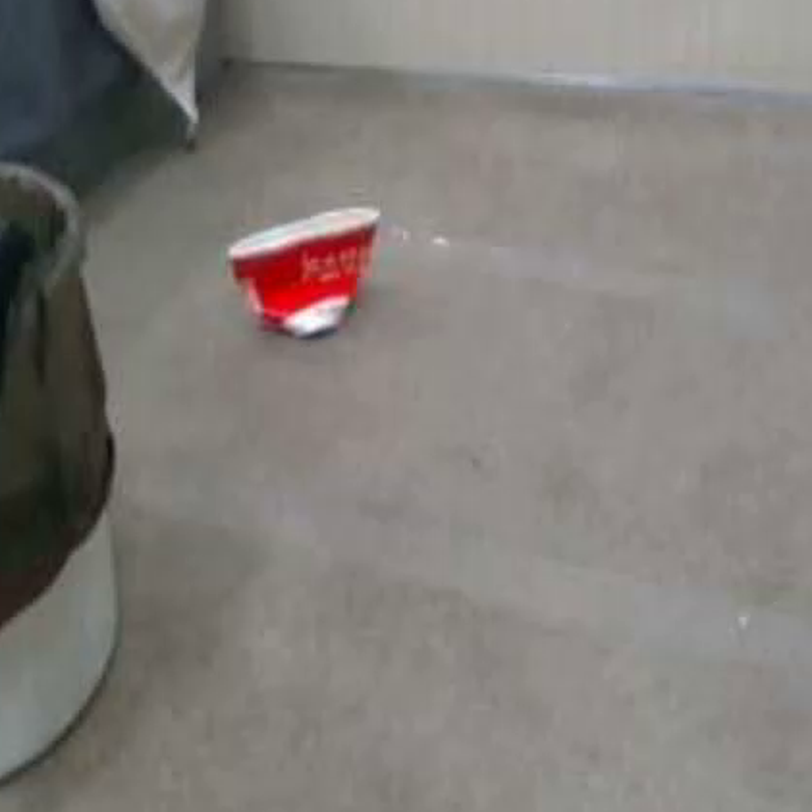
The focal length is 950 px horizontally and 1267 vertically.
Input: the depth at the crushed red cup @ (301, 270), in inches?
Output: 37.9 in or so.
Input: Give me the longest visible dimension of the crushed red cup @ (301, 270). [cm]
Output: Best guess, 12.9 cm.
